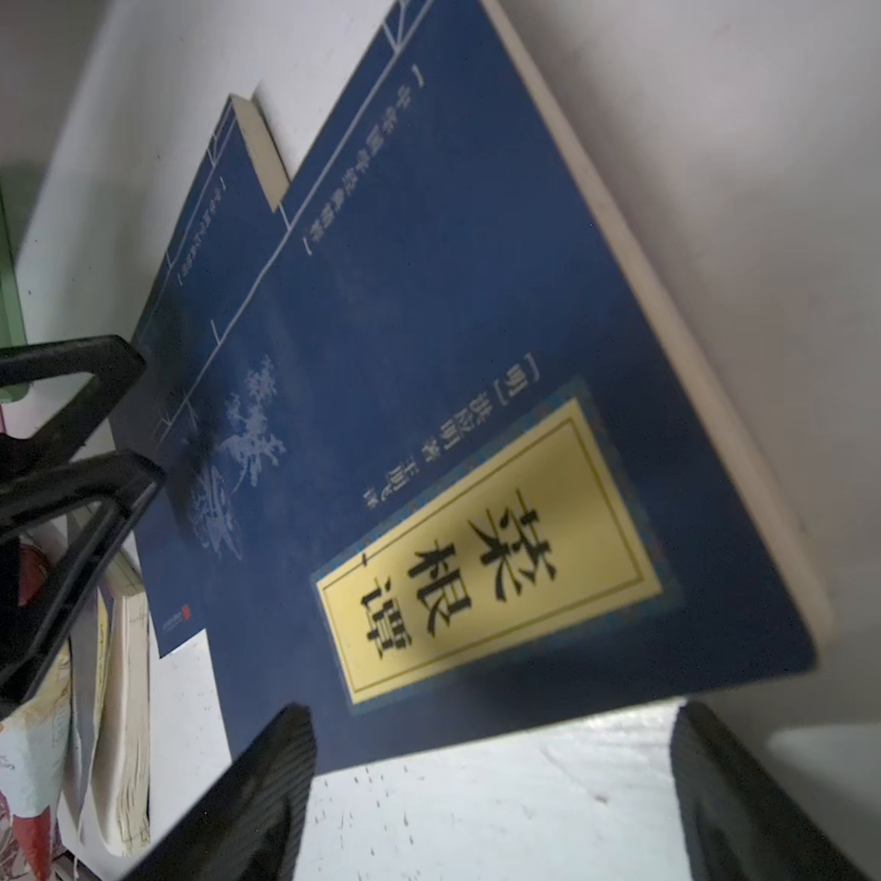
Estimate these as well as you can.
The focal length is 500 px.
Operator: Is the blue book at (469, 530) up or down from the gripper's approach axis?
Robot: up
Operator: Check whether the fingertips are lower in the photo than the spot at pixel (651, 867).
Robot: no
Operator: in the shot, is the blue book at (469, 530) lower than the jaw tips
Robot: no
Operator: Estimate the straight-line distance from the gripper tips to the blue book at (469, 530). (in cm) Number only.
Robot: 3.5
